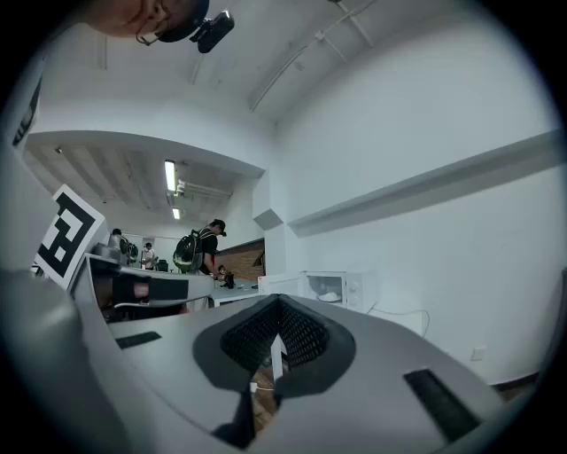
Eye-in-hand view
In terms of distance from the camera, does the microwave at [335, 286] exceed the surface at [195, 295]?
yes
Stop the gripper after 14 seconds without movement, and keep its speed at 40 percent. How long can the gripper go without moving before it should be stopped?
It should be stopped after 14 seconds without movement.
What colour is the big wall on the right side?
The wall on the right is white.
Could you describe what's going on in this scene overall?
This is a wide fisheye view of an indoor room, with the gripper's own parts filling the foreground. A microwave stands by the wall ahead, and several people are further back on the left under ceiling lights. Part of another person's head shows at the top edge.
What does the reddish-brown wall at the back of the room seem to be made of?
Brick
